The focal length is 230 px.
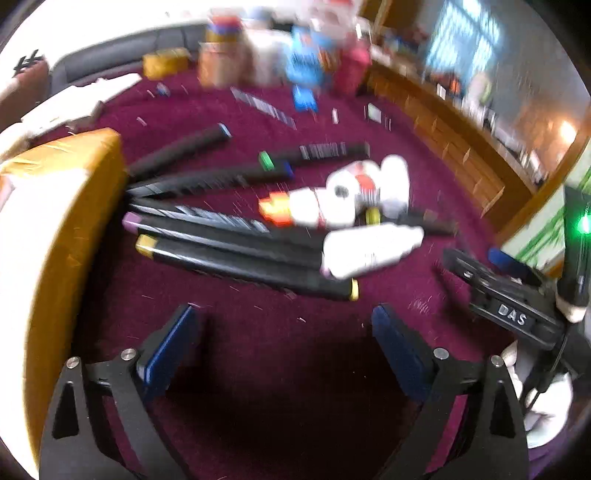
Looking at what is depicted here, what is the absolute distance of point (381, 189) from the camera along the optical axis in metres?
0.18

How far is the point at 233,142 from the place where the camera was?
217 millimetres

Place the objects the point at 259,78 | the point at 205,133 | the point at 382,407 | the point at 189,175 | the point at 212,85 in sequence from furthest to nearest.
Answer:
the point at 259,78, the point at 212,85, the point at 205,133, the point at 189,175, the point at 382,407

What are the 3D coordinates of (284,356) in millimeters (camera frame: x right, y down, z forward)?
(0, 67, 123)

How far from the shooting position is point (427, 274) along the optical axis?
6.93 inches

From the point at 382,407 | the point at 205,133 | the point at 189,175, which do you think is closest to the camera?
the point at 382,407

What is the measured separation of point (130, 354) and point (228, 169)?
6.01 inches

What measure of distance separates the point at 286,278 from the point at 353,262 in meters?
0.04

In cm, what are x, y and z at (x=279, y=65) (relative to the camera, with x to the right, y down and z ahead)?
(-0.9, -33.1, 33.2)

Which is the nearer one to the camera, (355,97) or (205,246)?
(205,246)

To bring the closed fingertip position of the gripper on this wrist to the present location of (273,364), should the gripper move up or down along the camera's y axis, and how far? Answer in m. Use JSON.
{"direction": "down", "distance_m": 0.036}

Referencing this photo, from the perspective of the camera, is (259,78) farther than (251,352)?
Yes

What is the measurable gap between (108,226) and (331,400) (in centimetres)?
20.1

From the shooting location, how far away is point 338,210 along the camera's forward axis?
15.9cm

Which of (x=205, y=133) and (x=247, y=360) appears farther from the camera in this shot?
(x=205, y=133)

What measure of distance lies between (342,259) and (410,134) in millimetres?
334

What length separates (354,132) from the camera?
28.1 cm

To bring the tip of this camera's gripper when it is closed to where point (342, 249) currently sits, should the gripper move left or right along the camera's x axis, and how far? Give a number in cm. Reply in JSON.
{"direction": "right", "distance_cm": 3.6}

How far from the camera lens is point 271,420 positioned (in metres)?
0.10

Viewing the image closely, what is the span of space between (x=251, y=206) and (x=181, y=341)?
4.58 inches

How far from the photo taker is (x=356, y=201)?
0.17 metres

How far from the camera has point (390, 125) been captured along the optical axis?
329 millimetres

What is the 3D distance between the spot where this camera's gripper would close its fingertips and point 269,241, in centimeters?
4.0

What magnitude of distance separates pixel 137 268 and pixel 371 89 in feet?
1.78

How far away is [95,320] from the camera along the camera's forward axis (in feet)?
0.34

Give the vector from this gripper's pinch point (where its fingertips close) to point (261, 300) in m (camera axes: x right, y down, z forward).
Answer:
(-0.014, 0.001, 0.009)

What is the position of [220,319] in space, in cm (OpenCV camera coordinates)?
(-3.8, 4.6, 12.7)
